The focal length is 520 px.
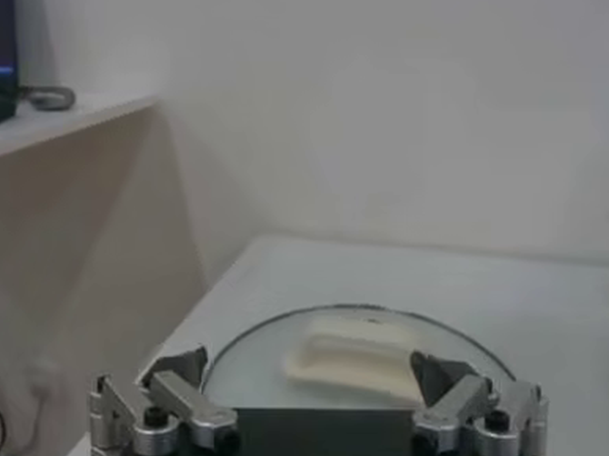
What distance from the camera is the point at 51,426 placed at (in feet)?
3.598

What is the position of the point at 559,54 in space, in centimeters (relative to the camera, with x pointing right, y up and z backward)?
(29.7, 20.2, -61.5)

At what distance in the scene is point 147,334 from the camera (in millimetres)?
927

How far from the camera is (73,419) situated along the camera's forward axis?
1.068 metres

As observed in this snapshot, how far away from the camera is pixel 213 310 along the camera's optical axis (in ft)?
1.930

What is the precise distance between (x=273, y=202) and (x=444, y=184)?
0.805 ft

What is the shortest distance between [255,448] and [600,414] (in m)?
0.387

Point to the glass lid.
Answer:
(361, 356)

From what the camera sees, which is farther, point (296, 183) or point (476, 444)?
point (296, 183)

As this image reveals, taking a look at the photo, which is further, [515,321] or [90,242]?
[90,242]

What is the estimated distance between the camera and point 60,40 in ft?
2.538

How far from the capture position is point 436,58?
2.135 ft

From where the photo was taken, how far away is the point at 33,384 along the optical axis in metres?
1.064

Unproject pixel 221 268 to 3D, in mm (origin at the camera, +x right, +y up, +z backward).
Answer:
(-135, -65, -835)

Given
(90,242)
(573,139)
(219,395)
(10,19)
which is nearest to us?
(219,395)

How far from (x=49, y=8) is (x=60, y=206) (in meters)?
0.314

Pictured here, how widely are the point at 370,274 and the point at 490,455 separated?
1.668ft

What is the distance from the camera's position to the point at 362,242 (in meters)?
0.752
